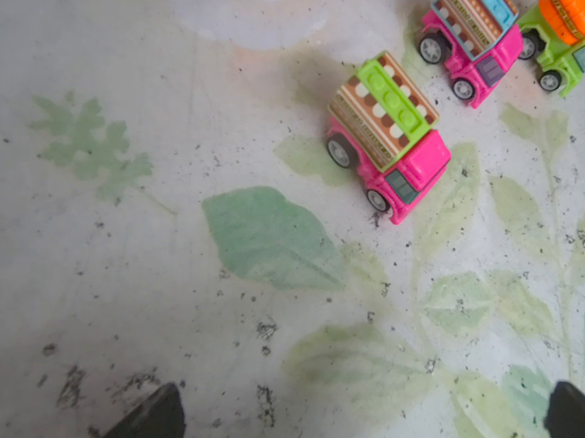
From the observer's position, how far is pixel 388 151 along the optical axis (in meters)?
0.113

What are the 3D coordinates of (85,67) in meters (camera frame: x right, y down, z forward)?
(-0.061, -0.044, 0.127)

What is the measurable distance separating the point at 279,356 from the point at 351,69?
0.352ft

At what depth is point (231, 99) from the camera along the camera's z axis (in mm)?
137

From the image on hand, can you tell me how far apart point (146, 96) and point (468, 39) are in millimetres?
123

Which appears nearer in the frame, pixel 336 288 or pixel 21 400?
pixel 21 400

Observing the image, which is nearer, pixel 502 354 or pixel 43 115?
pixel 43 115

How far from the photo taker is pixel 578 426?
0.075 m

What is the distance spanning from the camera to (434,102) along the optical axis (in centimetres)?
16.0

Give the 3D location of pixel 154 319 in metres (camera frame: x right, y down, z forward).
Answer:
(-0.039, 0.027, 0.122)

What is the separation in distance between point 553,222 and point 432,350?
9.5cm

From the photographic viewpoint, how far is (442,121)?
15.9 cm

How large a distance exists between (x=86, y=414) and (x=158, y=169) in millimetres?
66

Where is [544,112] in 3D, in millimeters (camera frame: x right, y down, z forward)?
(139, -55, 178)

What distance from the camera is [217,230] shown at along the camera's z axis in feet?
0.425

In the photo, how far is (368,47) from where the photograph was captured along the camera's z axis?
15.5 cm

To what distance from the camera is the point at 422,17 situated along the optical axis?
0.542ft

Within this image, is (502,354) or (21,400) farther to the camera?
(502,354)

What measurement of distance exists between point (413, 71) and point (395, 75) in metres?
0.051

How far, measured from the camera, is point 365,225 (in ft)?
0.467

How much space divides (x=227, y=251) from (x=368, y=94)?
6.6 centimetres
